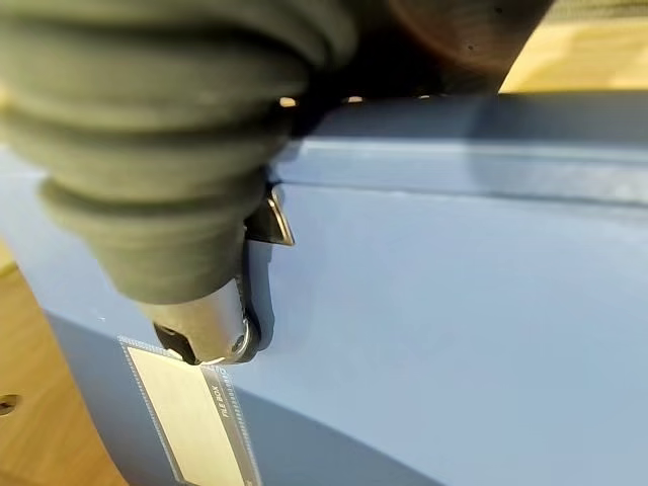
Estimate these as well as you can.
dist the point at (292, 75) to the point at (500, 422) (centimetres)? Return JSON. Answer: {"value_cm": 8.8}
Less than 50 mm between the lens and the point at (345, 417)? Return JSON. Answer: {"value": false}
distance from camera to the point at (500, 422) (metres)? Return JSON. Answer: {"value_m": 0.073}
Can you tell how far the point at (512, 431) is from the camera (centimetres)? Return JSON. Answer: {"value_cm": 7.3}
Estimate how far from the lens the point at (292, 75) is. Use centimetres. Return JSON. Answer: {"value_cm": 6.3}
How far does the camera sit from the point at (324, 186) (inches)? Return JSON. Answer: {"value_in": 2.7}
